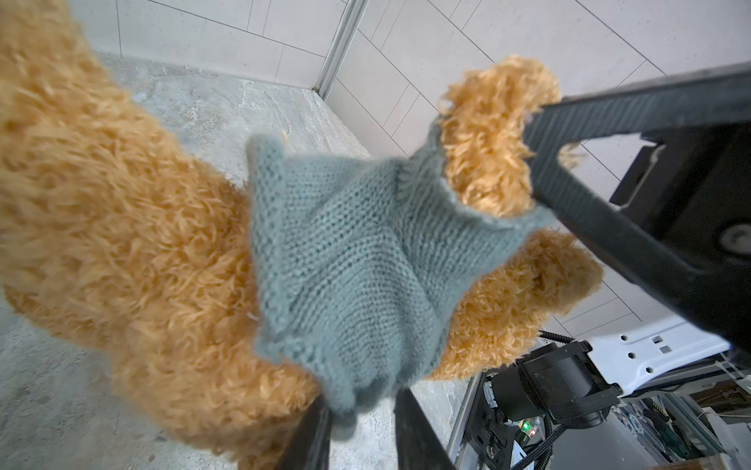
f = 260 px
**Question:** Q: lateral offset of the sweater seen at x=345, y=252 from the end effector's fingertips. (in m) Reply in plain English.
**Answer:** Best guess: 0.004m to the left.

**Question:** Tell me whether the jaws would still fall short of the sweater seen at x=345, y=252 once pushed 0.02m along their axis.
**Answer:** Nope.

